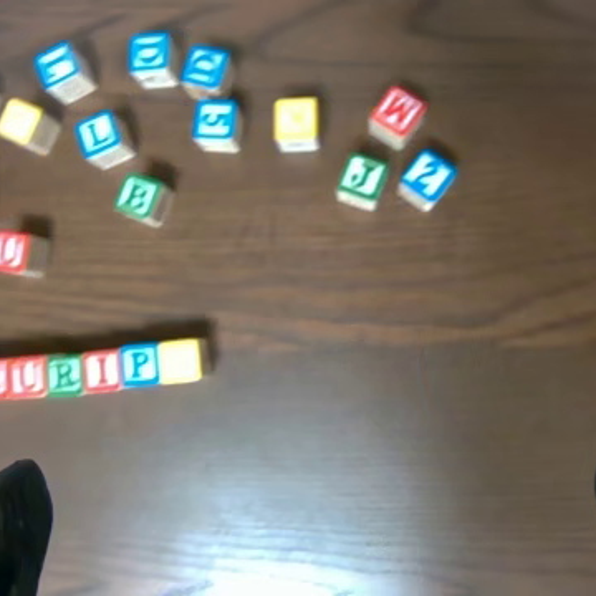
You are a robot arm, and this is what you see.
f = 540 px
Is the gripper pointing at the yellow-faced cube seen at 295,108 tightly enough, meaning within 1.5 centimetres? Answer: no
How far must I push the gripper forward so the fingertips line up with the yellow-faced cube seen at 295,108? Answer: 34.9 centimetres
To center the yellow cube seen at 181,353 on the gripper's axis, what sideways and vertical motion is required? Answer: 9.3 centimetres left; 13.2 centimetres down
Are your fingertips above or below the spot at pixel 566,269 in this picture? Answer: below
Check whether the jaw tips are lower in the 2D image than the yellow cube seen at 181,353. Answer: yes
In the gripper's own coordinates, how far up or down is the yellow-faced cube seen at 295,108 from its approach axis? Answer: 3.2 centimetres up
